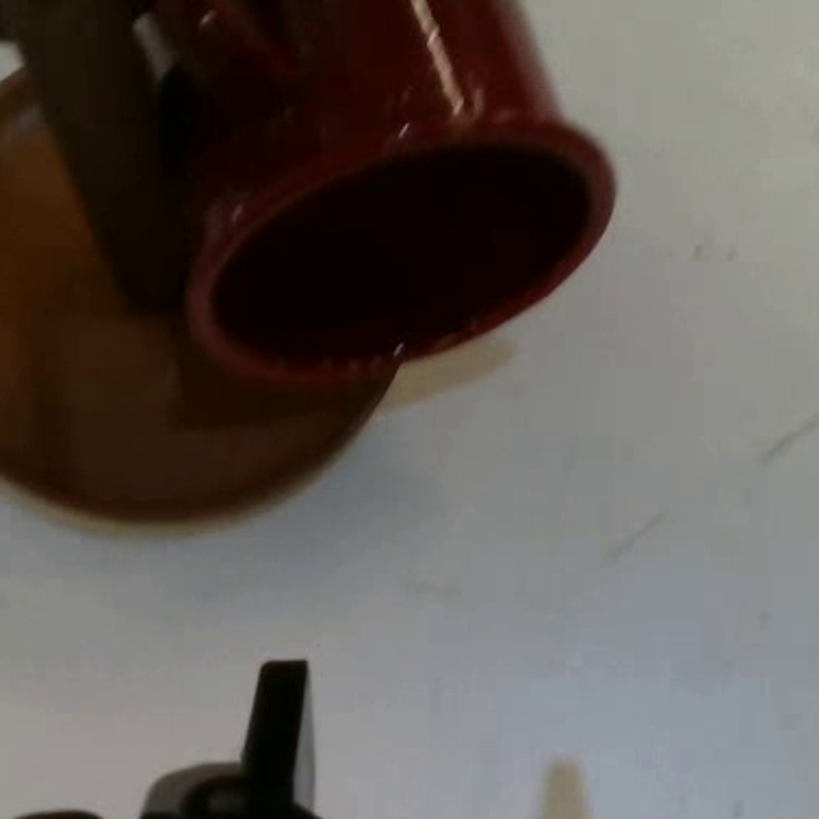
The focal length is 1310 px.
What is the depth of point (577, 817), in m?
0.351
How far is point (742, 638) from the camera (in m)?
0.365
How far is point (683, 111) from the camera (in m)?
0.410
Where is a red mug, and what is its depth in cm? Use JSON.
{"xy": [393, 187], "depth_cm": 35.3}
